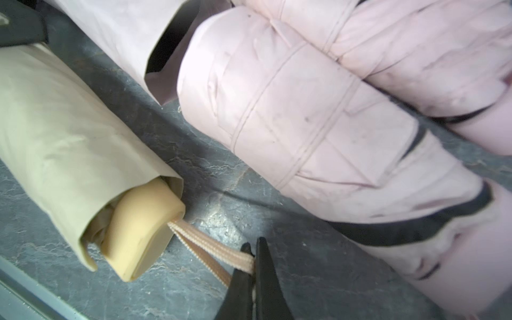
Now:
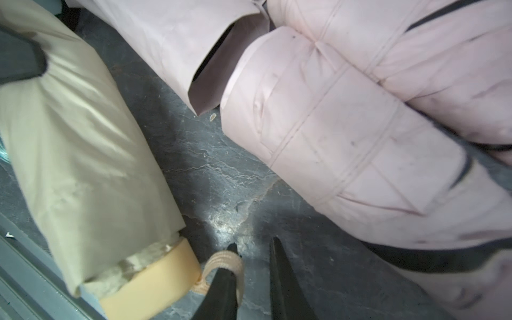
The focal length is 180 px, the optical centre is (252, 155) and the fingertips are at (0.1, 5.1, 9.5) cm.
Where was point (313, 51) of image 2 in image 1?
[267, 29]
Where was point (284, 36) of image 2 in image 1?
[238, 14]
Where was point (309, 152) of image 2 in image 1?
[265, 131]
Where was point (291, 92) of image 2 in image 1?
[245, 71]
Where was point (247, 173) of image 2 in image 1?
[217, 164]
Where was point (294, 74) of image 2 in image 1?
[246, 52]
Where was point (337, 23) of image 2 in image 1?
[292, 0]
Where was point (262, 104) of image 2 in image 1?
[215, 85]
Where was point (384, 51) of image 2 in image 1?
[339, 27]
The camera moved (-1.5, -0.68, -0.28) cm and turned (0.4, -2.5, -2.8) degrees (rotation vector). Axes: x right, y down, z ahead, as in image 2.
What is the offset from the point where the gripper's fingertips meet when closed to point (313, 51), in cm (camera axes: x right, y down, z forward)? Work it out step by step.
In image 1: (267, 29)
Lens distortion: small
With the camera's turn undone = (267, 29) rotated by (-0.4, 2.5, 2.8) degrees = (281, 31)
Parallax in x = 281 − 313 = -32 px
Pixels from centre = 281 − 252 = 29 px
Depth = (focal length × move right − pixels from centre × move ahead) ÷ parallax = (180 × (-1.5) − 29 × (-0.28)) ÷ (-32) = (-270 − (-8.12)) ÷ (-32) = -261.88 ÷ (-32) = 8.2 cm
Right of the camera ≈ 2.8 cm
Down from the camera ≈ -4.4 cm
Offset = (right, down, depth) − fingertips = (2.8, -4.4, 8.2) − (0.1, 5.1, 9.5) = (2.7, -9.5, -1.3) cm
Between the fingers? no
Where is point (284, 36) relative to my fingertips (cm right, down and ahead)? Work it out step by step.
In image 1: (238, 14)
Lens distortion: small
With the camera's turn undone = (238, 14) rotated by (-0.4, 2.5, 2.8) degrees = (253, 16)
Parallax in x = 253 − 284 = -31 px
Pixels from centre = 253 − 252 = 1 px
Depth = (focal length × move right − pixels from centre × move ahead) ÷ parallax = (180 × (-1.5) − 1 × (-0.28)) ÷ (-31) = (-270 − (-0.28)) ÷ (-31) = -269.72 ÷ (-31) = 8.7 cm
Right of the camera ≈ 1.6 cm
Down from the camera ≈ -5.4 cm
Offset = (right, down, depth) − fingertips = (1.6, -5.4, 8.7) − (0.1, 5.1, 9.5) = (1.5, -10.5, -0.8) cm
Between the fingers? no
